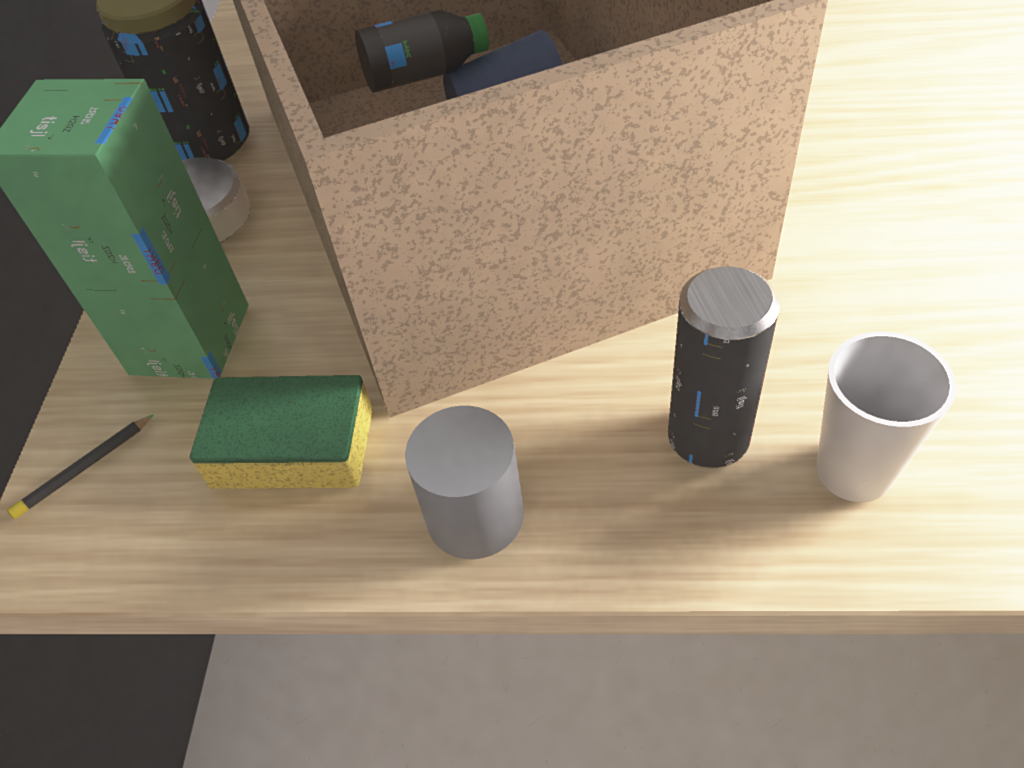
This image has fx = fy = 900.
nearer the camera, the sponge at pixel (283, 432) or the cylinder at pixel (466, 481) ... the cylinder
3D dist the spot at (671, 25) to the sponge at pixel (283, 432) ... 0.400 m
distance from camera to the can at pixel (720, 364) ... 0.489 m
the spot at (4, 612) camera distance ... 0.555 m
the bottle at pixel (418, 47) observed depth ... 0.716 m
measured depth of the spot at (773, 245) ... 0.641 m
camera range to the spot at (671, 25) ... 0.654 m
the spot at (541, 517) depth value ... 0.563 m
